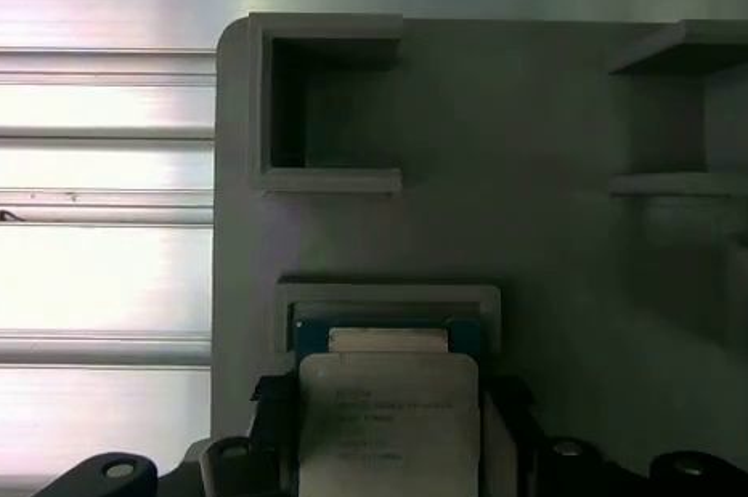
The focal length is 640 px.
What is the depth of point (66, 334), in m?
0.18
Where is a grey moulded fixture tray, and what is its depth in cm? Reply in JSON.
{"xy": [731, 98], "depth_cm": 16.2}
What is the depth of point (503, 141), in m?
0.17
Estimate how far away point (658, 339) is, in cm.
17.3
